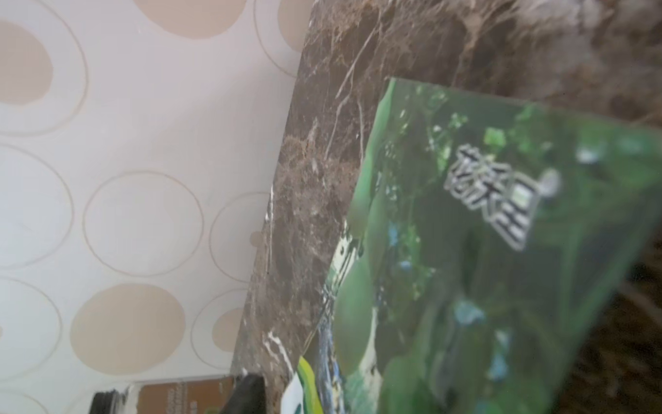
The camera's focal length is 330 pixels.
1. How far does the camera sit from pixel <40, 409>? Roughly is fine. Write numbers in words.
thirty-four centimetres
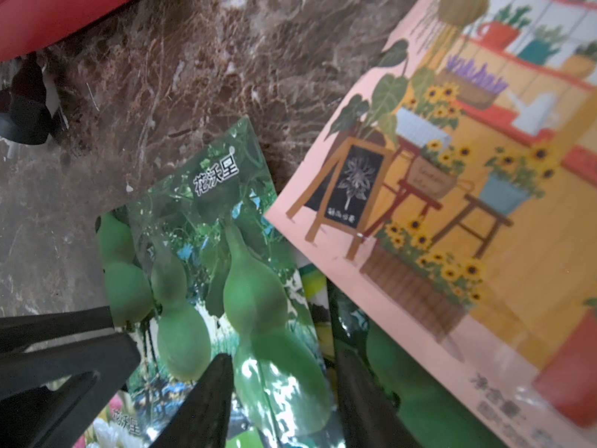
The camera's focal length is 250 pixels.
2. How far does the camera sit from pixel <254, 399>? Roughly is fine. Write numbers in words.
ten centimetres
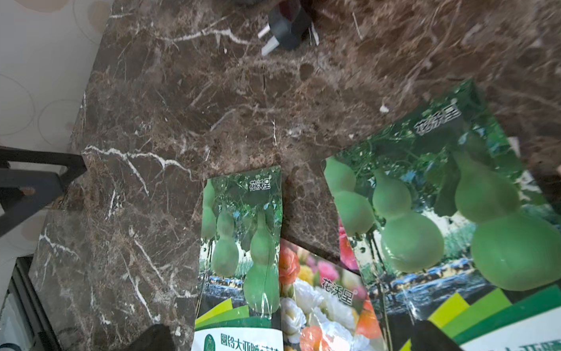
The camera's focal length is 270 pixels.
3. How far does the camera sit from pixel <182, 179>? Roughly is fine. Write numbers in words.
thirty-three centimetres
